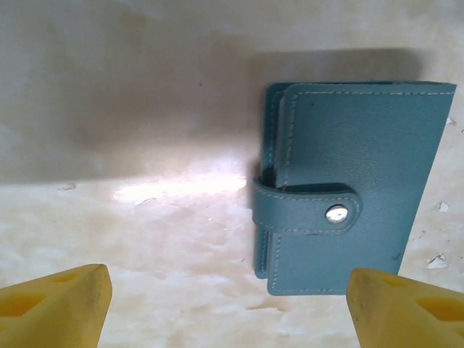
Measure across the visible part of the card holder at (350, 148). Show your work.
Actual size ~ 7.6 cm
Edge pixels: (254, 188), (423, 188)
Size in the image = 423 - 254 = 169 px
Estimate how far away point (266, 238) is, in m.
0.140
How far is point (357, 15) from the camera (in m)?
0.113
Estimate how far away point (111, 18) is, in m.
0.101
